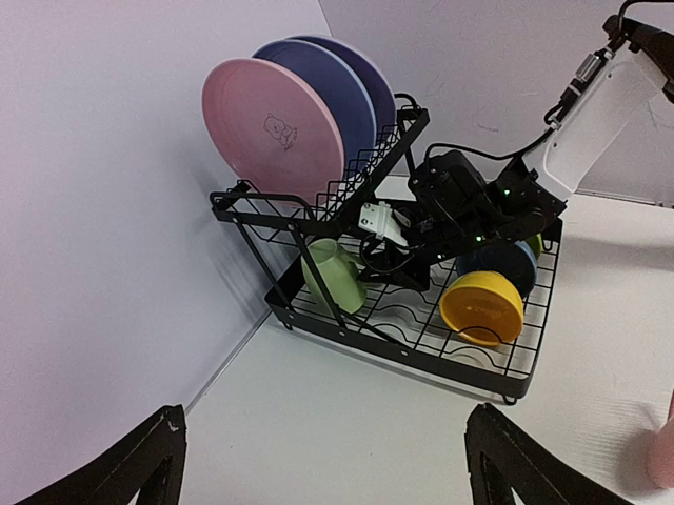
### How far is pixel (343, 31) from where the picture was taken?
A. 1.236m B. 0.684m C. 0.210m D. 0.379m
B.

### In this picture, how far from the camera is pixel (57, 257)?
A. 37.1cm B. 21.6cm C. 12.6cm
A.

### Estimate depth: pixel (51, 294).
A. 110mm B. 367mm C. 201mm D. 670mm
B.

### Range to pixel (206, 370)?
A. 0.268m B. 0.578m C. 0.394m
B.

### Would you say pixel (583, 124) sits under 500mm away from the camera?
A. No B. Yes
B.

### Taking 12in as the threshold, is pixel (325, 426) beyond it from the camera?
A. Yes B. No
A.

